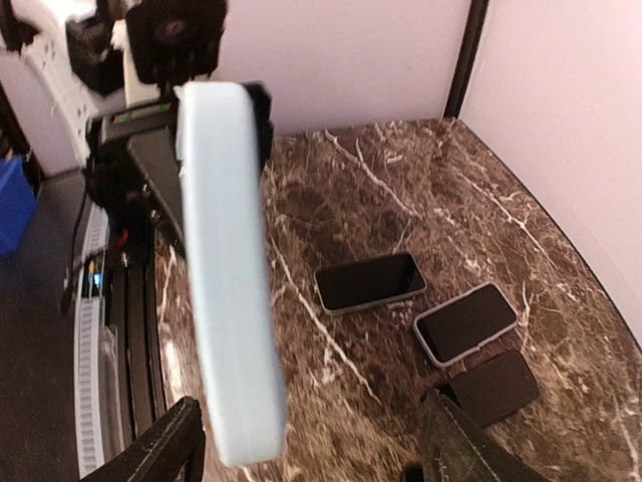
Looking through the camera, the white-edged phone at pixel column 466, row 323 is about 0.411 meters away.
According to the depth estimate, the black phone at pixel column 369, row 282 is 0.458 meters from the camera.
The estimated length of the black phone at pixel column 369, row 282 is 0.145 meters.
